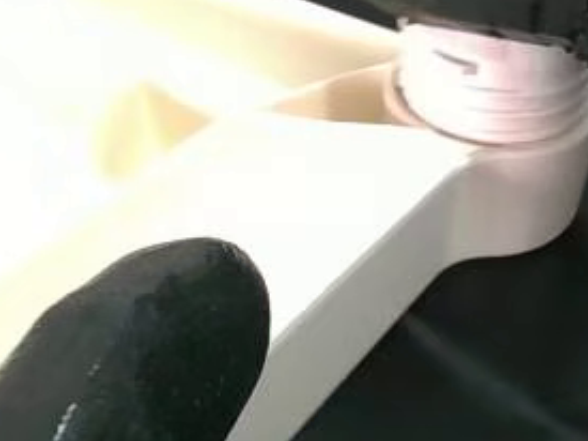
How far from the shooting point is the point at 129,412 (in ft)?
0.232

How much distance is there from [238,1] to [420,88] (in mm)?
62

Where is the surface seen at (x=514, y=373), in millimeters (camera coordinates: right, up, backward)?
(50, -35, -192)

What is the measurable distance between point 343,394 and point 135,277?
0.374 feet

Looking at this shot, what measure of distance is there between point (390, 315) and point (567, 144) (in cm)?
5.8

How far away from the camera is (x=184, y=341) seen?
8.2 cm

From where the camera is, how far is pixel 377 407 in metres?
0.188

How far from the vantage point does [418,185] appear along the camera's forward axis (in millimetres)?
185

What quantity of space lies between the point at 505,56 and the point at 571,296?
0.211ft

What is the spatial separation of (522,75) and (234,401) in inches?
4.64

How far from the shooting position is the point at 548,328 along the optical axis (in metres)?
0.201

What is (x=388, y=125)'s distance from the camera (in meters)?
0.218

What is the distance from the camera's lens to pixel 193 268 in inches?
3.54

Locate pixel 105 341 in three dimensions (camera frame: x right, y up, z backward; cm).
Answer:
(-1.5, -1.0, -7.3)

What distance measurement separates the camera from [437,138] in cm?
19.7

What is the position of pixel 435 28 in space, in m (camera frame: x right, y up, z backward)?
(0.031, 0.042, -0.187)

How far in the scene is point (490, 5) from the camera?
16.8 cm
